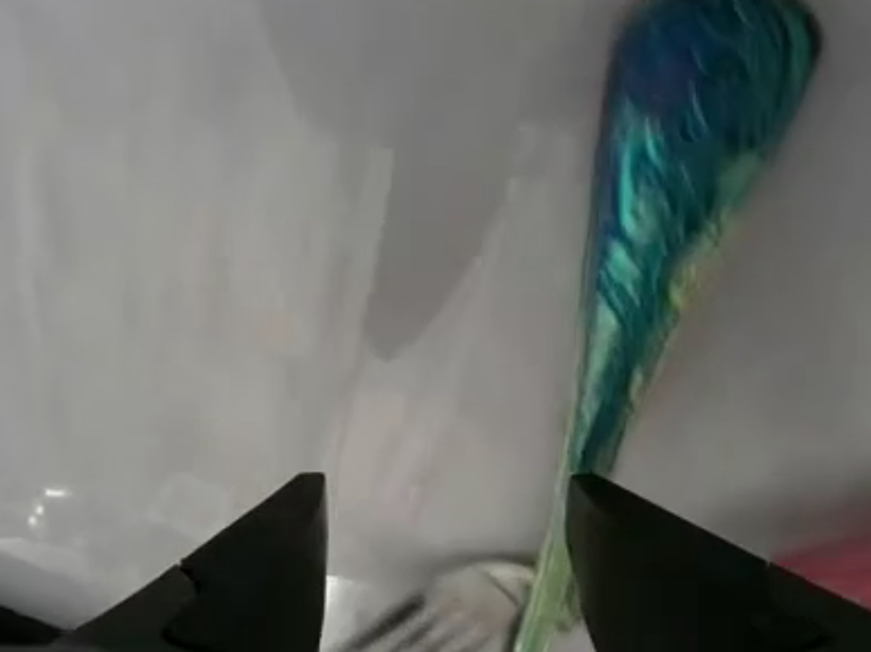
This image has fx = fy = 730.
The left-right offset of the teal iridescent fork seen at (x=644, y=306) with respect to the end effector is 2.7cm to the right.
